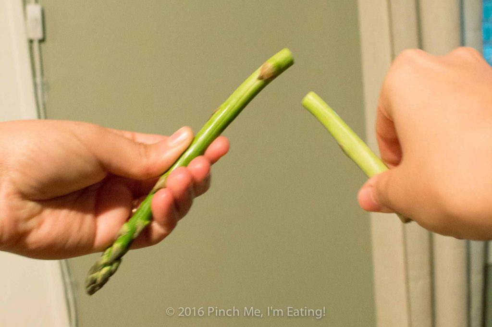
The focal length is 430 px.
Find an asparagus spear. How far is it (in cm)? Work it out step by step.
Position in the image: (190, 152)
Edge pixels: (85, 288), (284, 48)
Size in the image = sqrt((284 - 85)^2 + (288 - 48)^2) = 312 px
Physical size ≈ 18.0 cm
Distance = focal length * physical size / size in the image = 430 * 18.0 / 312 = 24.8 cm
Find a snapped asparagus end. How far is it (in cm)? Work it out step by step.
Position in the image: (345, 138)
Edge pixels: (307, 94), (410, 220)
Size in the image = sqrt((410 - 307)^2 + (220 - 94)^2) = 163 px
Physical size ≈ 9.2 cm
Distance = focal length * physical size / size in the image = 430 * 9.2 / 163 = 24.3 cm
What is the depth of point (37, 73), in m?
0.350
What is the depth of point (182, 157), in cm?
25.5
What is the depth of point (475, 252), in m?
0.346
